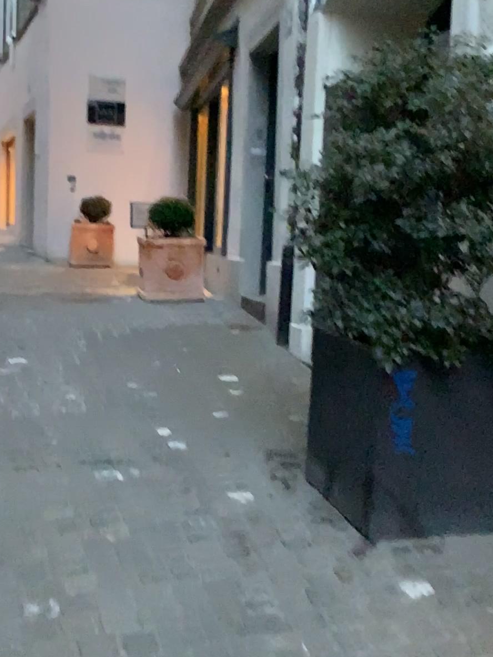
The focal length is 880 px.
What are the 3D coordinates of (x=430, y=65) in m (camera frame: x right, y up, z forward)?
(0.56, 0.80, 2.69)

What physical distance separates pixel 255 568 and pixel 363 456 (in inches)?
21.5

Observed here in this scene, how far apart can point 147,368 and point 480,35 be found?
238 cm

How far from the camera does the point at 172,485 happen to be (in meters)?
3.24

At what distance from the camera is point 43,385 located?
440 cm

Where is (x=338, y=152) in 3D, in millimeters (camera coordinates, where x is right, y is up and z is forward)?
(302, 576, 2891)

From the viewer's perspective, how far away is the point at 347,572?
2.59 metres

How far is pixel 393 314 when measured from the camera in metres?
2.77

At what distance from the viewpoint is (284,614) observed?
7.69 ft

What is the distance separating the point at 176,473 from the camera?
3.36 m

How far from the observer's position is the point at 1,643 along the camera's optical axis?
7.09 feet

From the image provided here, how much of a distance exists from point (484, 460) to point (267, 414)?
1.41 metres

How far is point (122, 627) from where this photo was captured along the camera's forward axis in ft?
7.38

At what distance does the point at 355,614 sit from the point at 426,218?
1.19 meters

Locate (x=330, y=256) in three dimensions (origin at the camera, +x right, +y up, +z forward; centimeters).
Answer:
(28, 24, 296)

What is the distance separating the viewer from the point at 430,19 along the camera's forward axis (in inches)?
150
